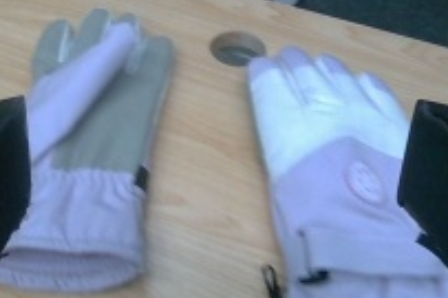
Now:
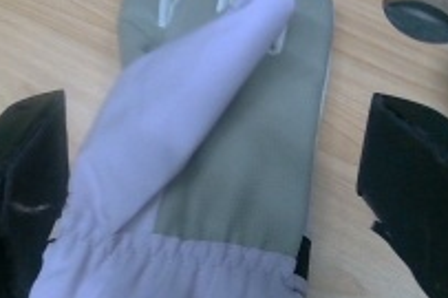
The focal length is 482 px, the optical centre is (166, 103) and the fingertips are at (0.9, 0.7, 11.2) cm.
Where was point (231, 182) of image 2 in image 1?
[97, 141]
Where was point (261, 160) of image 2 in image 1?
[117, 128]
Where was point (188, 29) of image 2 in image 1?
[72, 59]
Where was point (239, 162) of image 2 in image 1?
[103, 130]
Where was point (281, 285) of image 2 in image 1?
[123, 187]
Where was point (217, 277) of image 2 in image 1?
[85, 185]
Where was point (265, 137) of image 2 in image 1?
[121, 117]
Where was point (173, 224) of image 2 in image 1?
[62, 163]
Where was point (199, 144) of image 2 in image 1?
[78, 120]
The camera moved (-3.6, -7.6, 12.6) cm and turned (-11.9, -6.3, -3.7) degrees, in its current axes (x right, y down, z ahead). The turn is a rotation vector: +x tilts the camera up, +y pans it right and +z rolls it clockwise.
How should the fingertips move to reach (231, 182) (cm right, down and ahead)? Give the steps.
Match in image 1: (97, 141)
Lens distortion: small
With the camera's turn undone = (97, 141) rotated by (11.9, 6.3, 3.7) degrees = (151, 38)
Parallax in y = 38 − 182 = -144 px
Pixels from centre = 38 − 103 = -65 px
Depth = (focal length × move down − pixels from centre × move ahead) ÷ parallax = (482 × (-7.6) − (-65) × 12.6) ÷ (-144) = (-3663.2 − (-819)) ÷ (-144) = -2844.2 ÷ (-144) = 19.8 cm
Right of the camera = (x − centre x) × depth ÷ focal length = (231 − 166) × 19.8 ÷ 482 = 2.7 cm
Down from the camera = (y − centre y) × depth ÷ focal length = (182 − 103) × 19.8 ÷ 482 = 3.2 cm
Offset = (right, down, depth) − fingertips = (2.7, 3.2, 19.8) − (0.9, 0.7, 11.2) = (1.8, 2.5, 8.6) cm
Between the fingers? no
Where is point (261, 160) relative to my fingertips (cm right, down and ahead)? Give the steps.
Match in image 1: (117, 128)
Lens distortion: small
With the camera's turn undone = (117, 128) rotated by (11.9, 6.3, 3.7) degrees = (172, 26)
Parallax in y = 26 − 160 = -134 px
Pixels from centre = 26 − 103 = -77 px
Depth = (focal length × move down − pixels from centre × move ahead) ÷ parallax = (482 × (-7.6) − (-77) × 12.6) ÷ (-134) = (-3663.2 − (-970.2)) ÷ (-134) = -2693 ÷ (-134) = 20.1 cm
Right of the camera = (x − centre x) × depth ÷ focal length = (261 − 166) × 20.1 ÷ 482 = 4.0 cm
Down from the camera = (y − centre y) × depth ÷ focal length = (160 − 103) × 20.1 ÷ 482 = 2.4 cm
Offset = (right, down, depth) − fingertips = (4.0, 2.4, 20.1) − (0.9, 0.7, 11.2) = (3.1, 1.7, 8.9) cm
Between the fingers? no
